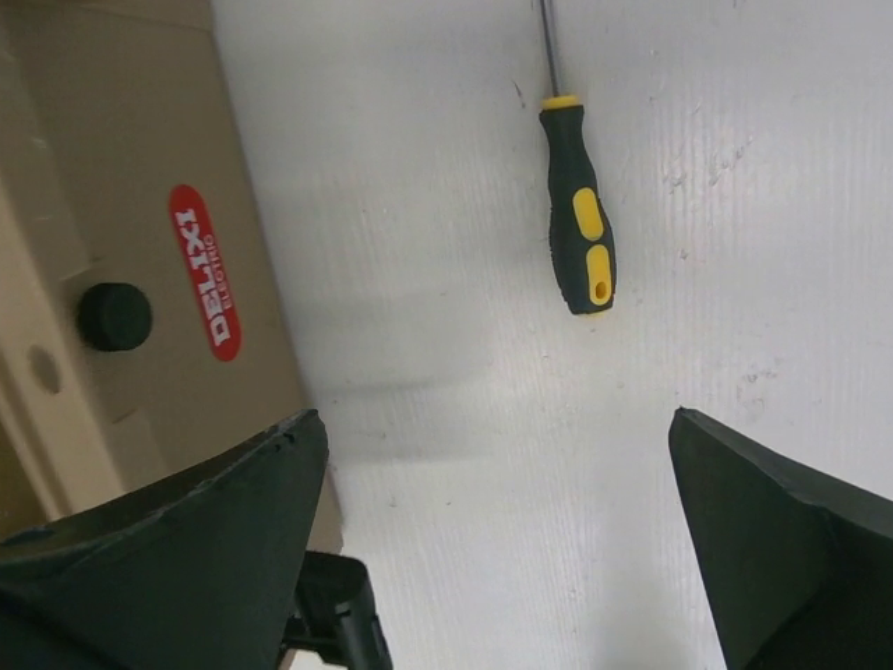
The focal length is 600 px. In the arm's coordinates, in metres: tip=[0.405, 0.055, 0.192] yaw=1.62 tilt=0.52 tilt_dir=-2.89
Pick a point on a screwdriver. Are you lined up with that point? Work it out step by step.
Screwdriver: at (579, 226)
Spot straight below the gripper: (539, 253)
Error right in the image ~ 0.020 m
Error up in the image ~ 0.020 m
Image right, in the arm's axes = (cos(yaw), sin(yaw)) = (cos(1.62), sin(1.62)) = (-0.049, 0.999)
Image up, in the arm's axes = (-sin(yaw), cos(yaw)) = (-0.999, -0.049)
Move = error right * image right + error up * image up = 0.020 * (-0.049, 0.999) + 0.020 * (-0.999, -0.049) = (-0.021, 0.019) m
New position = tip + move = (0.405, 0.055) + (-0.021, 0.019) = (0.384, 0.074) m
Length of the move = sqrt((-0.021)**2 + 0.019**2) = 0.028 m
Lined up (within 0.02 m)? 0.028 >= 0.02, so no
